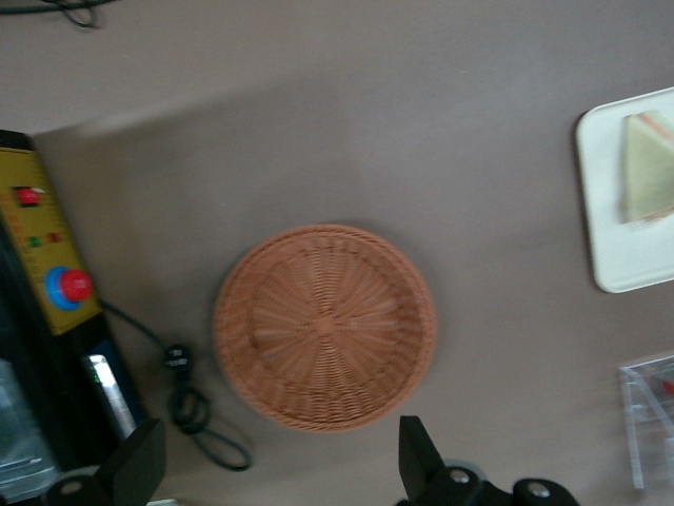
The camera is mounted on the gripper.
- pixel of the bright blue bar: No bright blue bar in view
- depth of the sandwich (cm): 56.2
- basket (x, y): column 325, row 327
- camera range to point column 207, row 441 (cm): 60.8
